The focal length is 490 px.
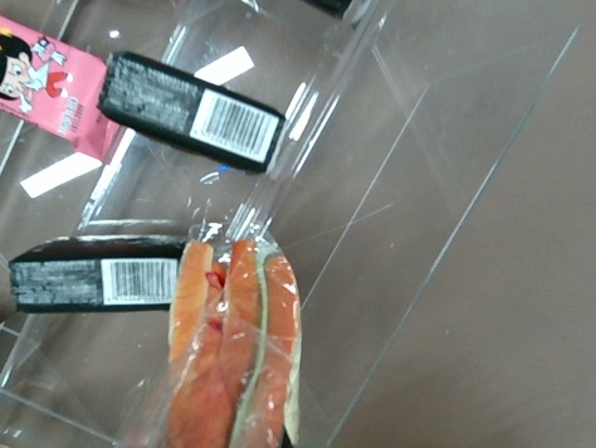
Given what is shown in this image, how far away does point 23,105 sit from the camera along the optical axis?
0.259 metres

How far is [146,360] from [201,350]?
0.240 metres

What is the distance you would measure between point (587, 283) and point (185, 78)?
0.344 metres

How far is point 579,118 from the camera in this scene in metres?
0.366

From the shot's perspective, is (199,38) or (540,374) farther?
(540,374)

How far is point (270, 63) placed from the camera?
33.5 cm

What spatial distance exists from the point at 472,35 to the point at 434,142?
2.99 inches

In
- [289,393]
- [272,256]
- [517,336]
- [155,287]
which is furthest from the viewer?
[517,336]

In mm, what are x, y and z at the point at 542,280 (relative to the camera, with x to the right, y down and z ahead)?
(186, 43, 379)

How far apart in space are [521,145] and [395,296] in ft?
0.465

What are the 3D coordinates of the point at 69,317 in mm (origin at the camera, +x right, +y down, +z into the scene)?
(-168, 69, 341)

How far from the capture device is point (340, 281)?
0.361m

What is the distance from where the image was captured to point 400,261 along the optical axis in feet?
1.197

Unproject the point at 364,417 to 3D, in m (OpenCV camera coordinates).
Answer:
(0.052, 0.153, 0.378)

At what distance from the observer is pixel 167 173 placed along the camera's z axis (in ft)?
1.101

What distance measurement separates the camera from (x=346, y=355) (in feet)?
1.212

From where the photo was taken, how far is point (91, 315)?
1.126 ft

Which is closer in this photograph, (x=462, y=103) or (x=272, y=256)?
(x=272, y=256)

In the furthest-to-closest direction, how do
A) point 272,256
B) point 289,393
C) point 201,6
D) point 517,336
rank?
point 517,336
point 201,6
point 272,256
point 289,393

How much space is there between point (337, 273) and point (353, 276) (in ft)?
0.041

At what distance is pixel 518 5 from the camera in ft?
1.151

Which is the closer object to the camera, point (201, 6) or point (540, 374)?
point (201, 6)

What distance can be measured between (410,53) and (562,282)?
208 mm
